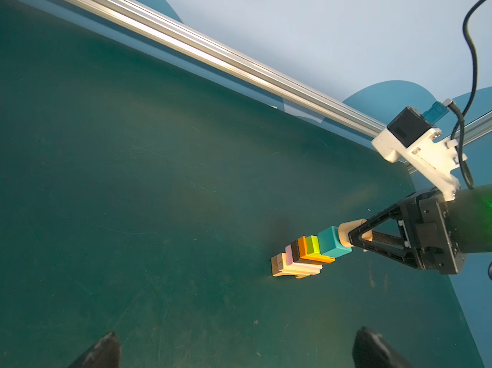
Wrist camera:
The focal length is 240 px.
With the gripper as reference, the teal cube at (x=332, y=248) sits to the right.
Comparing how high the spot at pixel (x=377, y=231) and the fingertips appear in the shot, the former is higher.
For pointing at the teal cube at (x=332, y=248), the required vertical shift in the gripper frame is down.
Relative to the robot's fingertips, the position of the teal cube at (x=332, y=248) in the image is higher.
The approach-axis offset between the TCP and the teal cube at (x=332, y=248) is 19.7 cm.
